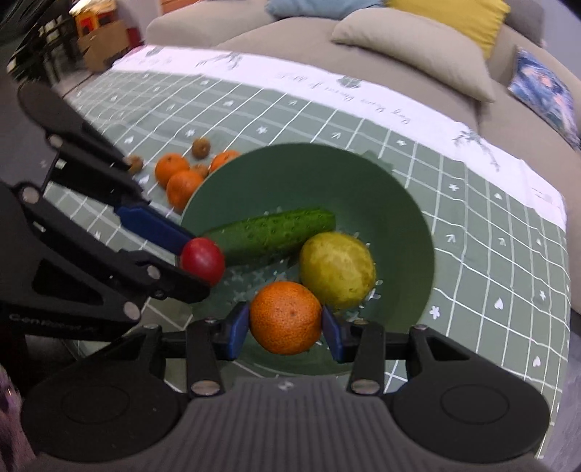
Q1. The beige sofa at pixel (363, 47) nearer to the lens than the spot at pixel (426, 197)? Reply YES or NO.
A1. NO

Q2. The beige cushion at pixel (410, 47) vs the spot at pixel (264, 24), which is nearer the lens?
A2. the beige cushion at pixel (410, 47)

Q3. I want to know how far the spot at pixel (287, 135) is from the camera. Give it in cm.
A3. 36.9 cm

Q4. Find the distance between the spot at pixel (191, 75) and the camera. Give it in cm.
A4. 47.5 cm

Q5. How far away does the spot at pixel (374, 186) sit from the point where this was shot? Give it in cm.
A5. 24.2 cm

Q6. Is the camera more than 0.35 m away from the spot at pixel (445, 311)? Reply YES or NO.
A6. NO

